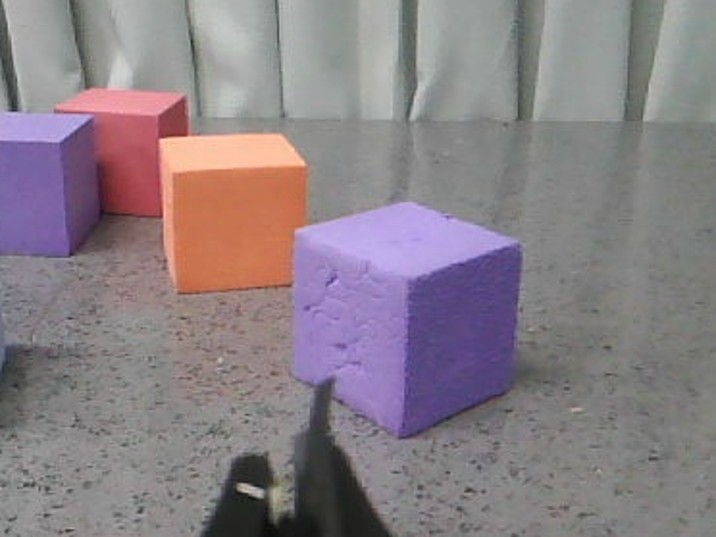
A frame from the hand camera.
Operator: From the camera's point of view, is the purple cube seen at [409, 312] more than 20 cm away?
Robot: Yep.
